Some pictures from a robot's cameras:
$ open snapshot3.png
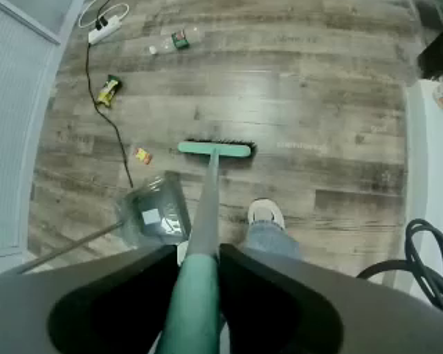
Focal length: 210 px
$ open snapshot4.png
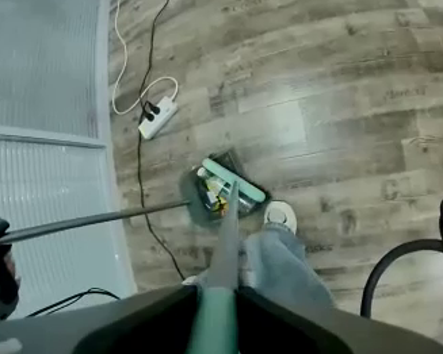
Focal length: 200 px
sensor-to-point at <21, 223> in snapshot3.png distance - 98.3 centimetres
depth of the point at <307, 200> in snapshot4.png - 73.5 centimetres
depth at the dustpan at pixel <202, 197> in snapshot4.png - 85.7 centimetres
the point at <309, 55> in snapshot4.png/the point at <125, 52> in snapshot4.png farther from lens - the point at <125, 52> in snapshot4.png
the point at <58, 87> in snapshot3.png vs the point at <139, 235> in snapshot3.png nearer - the point at <139, 235> in snapshot3.png
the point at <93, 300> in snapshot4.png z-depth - 81.6 centimetres
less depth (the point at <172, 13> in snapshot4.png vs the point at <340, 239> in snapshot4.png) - the point at <340, 239> in snapshot4.png
